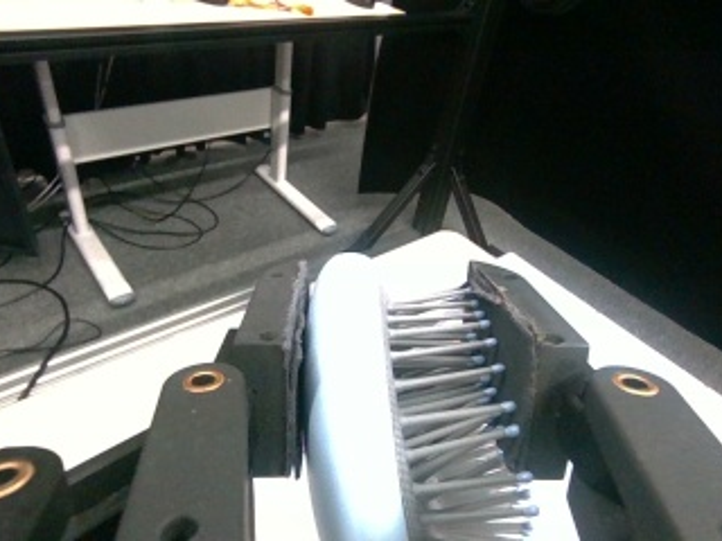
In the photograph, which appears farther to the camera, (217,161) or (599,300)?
(217,161)

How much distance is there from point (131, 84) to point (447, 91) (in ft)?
3.204

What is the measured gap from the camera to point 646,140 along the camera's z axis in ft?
3.848

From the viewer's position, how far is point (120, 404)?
411 mm

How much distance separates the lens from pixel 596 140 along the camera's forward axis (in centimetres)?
126.6

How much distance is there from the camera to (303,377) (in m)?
0.088

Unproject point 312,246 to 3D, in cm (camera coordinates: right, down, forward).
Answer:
(-16.7, -8.1, 167.3)

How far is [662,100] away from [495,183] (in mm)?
531

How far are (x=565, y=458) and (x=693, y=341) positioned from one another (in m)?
1.473

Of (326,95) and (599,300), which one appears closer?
(599,300)

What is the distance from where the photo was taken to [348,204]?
1906 millimetres

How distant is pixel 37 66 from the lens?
1187 mm

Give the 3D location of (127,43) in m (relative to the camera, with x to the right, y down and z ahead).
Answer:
(-0.415, -0.403, 0.851)

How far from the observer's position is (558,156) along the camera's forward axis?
1367 millimetres

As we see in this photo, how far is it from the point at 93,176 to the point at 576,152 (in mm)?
1642

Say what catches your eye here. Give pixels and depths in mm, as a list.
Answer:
- bristles [447, 384]: 93 mm

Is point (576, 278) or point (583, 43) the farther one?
point (576, 278)

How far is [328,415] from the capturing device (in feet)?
0.258
